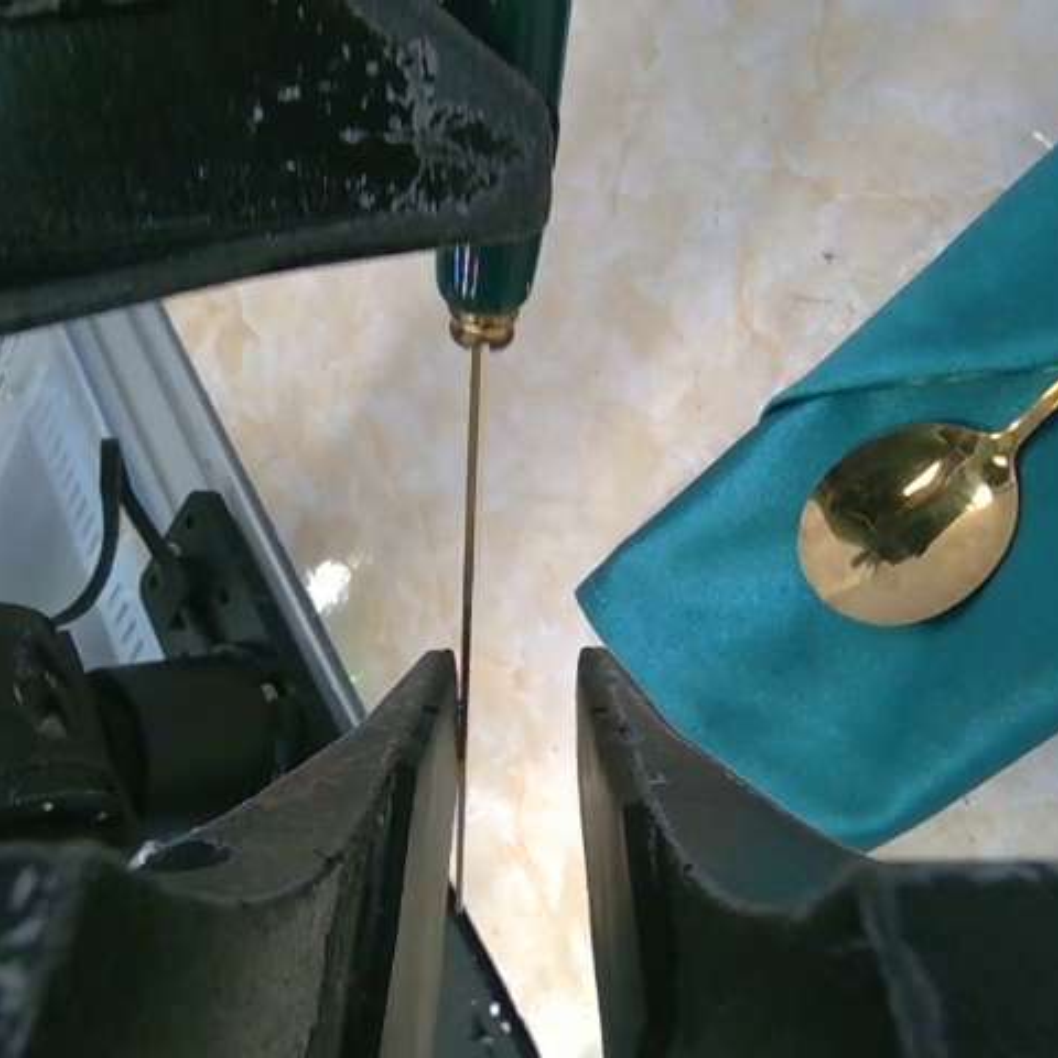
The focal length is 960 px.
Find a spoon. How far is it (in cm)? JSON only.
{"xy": [915, 505], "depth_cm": 19.3}
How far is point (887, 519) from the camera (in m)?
0.20
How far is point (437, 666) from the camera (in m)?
0.13
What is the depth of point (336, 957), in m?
0.06
